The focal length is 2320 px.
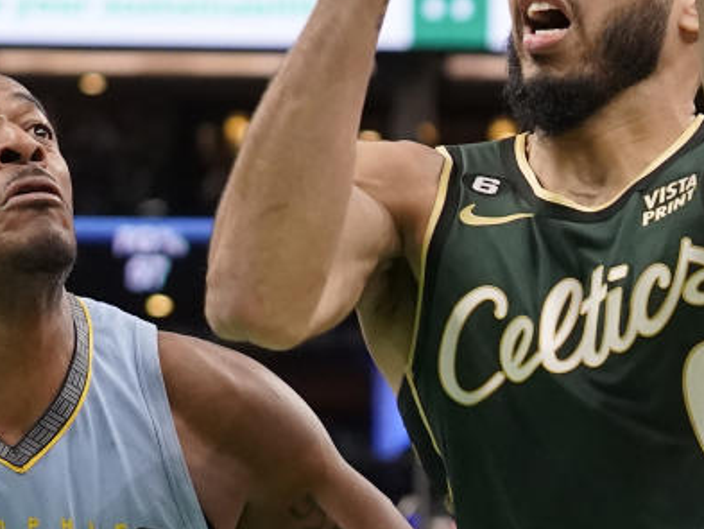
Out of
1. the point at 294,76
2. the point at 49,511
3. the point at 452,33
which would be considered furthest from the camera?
the point at 452,33

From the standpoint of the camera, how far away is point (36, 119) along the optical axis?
443 centimetres

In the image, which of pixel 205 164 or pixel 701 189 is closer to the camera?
pixel 701 189

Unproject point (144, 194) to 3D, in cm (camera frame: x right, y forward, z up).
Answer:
(-192, 2178, 65)

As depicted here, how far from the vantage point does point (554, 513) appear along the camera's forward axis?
137 inches

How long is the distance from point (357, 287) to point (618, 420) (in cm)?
48

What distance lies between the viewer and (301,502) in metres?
4.44

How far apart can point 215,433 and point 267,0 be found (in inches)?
690

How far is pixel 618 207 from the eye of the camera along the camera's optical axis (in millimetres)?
3679

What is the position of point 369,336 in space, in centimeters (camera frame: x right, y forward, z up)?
(3, 395, -12)

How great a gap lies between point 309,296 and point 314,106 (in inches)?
11.1

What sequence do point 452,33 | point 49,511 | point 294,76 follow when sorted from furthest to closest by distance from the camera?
point 452,33 > point 49,511 > point 294,76

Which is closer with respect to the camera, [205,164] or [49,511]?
[49,511]

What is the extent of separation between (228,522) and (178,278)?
16.7 m

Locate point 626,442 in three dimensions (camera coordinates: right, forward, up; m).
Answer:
(0.41, 3.45, -0.26)

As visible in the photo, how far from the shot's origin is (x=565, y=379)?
3.51 meters

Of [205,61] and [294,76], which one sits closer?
[294,76]

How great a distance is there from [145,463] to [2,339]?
35 cm

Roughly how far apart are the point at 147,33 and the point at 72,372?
1780cm

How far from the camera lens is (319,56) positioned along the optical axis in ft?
11.1

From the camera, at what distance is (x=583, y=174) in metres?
3.80

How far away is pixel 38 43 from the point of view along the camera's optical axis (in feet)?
72.7

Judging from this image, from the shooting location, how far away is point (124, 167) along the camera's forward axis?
76.0 feet
